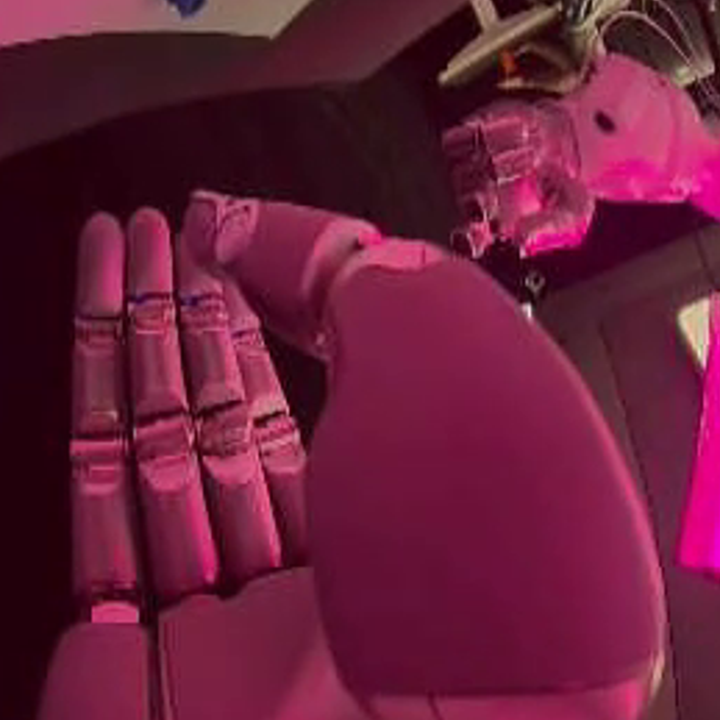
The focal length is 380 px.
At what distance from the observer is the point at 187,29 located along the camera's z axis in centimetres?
19.7

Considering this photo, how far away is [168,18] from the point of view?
17.2 cm

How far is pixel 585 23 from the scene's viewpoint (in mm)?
1066

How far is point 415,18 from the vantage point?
494mm

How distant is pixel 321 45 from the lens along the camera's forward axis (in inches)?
15.53

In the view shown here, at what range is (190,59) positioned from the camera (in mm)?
239

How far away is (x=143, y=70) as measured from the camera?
8.16 inches
